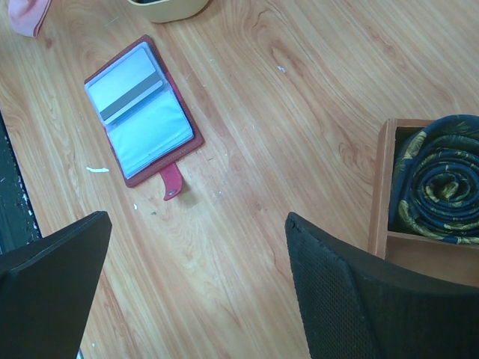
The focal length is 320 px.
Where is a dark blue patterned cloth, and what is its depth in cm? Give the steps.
Pixel: (459, 171)
Opposite edges: (458, 115), (458, 243)
Apparent size = 243 - 115 = 128 px
Real size ≈ 8.7 cm
Depth = focal length * real size / apparent size = 320 * 8.7 / 128 = 21.8 cm
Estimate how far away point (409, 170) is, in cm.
22.5
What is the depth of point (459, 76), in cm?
27.9
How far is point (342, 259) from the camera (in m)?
0.089
